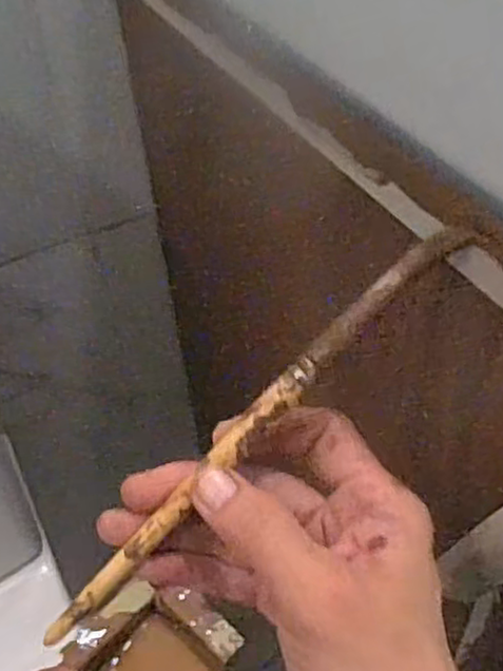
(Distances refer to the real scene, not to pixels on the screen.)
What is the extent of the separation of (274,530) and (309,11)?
0.662 feet

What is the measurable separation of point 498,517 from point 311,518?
0.254 feet

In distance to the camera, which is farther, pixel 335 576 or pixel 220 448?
pixel 220 448

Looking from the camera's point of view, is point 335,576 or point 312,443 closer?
point 335,576

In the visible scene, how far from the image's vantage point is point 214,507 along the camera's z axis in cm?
25.3

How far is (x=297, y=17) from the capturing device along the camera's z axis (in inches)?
12.33

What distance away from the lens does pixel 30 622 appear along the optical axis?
0.551 m

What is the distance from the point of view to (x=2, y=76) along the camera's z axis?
19.64 inches

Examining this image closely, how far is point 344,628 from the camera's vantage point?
0.221m

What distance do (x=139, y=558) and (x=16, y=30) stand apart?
0.367 metres

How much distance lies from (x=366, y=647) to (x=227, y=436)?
0.281 feet

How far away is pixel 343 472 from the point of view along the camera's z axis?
267 millimetres

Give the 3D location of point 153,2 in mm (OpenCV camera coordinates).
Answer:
(-56, -189, 442)

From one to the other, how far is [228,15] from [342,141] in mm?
106

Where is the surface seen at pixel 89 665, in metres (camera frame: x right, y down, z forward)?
(-0.088, 0.180, 0.397)

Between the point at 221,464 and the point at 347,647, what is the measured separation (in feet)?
0.248

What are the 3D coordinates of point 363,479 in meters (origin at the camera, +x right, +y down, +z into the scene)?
(0.040, 0.051, 0.260)

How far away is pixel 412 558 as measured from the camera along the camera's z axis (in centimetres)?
24.2

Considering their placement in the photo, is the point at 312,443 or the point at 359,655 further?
the point at 312,443

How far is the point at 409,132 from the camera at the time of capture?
273mm

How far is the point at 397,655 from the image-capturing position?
0.224 m
